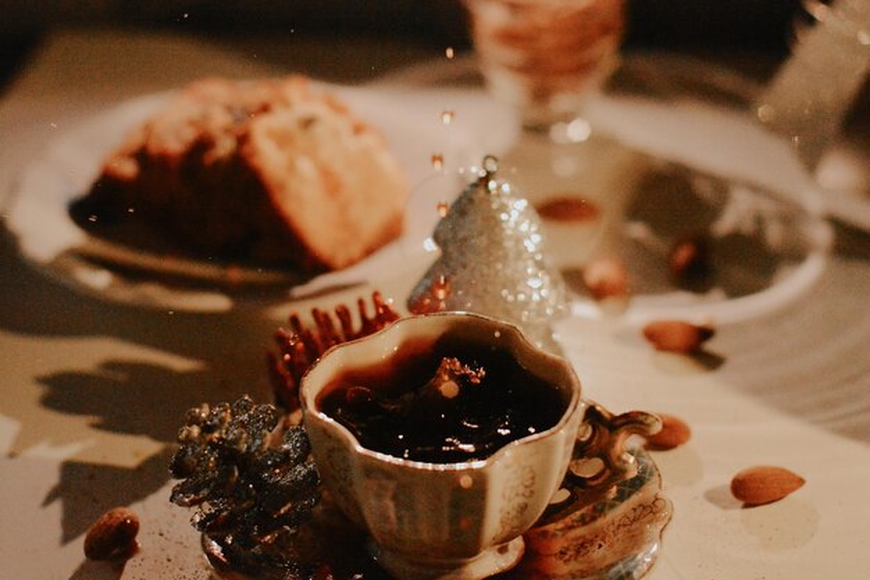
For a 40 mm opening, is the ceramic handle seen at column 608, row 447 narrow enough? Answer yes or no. yes
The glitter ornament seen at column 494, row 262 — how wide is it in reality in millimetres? That'd be about 54 mm.
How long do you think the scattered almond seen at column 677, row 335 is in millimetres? 22 mm, roughly.
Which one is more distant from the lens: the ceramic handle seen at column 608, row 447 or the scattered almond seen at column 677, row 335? The scattered almond is more distant.
